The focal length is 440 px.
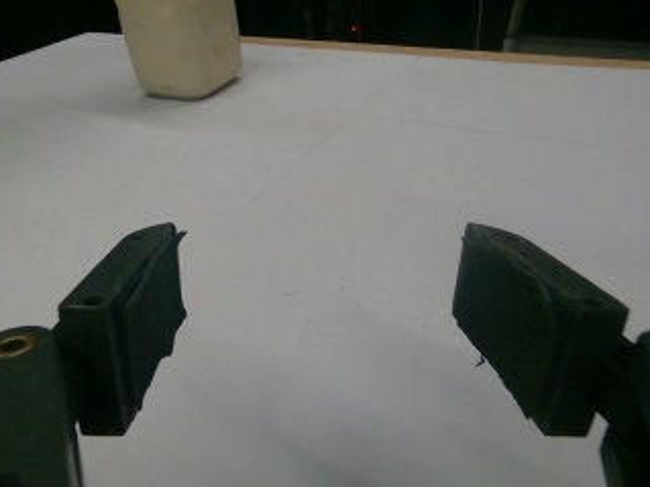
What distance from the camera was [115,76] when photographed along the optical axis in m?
0.450

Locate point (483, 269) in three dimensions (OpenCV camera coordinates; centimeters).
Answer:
(3.2, 0.5, 9.3)

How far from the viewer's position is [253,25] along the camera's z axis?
1.607m

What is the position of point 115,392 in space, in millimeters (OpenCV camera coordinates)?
(-34, 24, 68)

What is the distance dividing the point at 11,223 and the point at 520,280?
26.8 centimetres

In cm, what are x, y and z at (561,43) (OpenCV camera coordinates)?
(75.0, -63.9, 148.2)

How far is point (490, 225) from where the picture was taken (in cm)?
22.1

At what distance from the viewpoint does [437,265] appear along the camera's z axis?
0.199m

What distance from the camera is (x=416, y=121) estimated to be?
31.9cm

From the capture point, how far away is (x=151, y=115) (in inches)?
14.09

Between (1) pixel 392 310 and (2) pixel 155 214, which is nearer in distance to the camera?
(1) pixel 392 310

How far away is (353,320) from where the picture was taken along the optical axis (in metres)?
0.176

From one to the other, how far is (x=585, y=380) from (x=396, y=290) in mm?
114

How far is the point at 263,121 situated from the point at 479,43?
142.6 centimetres

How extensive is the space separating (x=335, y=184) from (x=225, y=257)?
83 millimetres

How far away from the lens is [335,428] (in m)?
0.141

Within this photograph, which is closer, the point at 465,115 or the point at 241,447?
the point at 241,447

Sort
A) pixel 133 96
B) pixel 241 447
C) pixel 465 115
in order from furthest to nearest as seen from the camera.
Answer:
1. pixel 133 96
2. pixel 465 115
3. pixel 241 447

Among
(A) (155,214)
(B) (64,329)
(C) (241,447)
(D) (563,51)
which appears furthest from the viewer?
(D) (563,51)

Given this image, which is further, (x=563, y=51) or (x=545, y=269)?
(x=563, y=51)

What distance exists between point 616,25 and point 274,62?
1.445 meters

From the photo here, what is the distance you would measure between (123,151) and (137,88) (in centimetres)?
14.2

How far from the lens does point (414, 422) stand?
0.142m
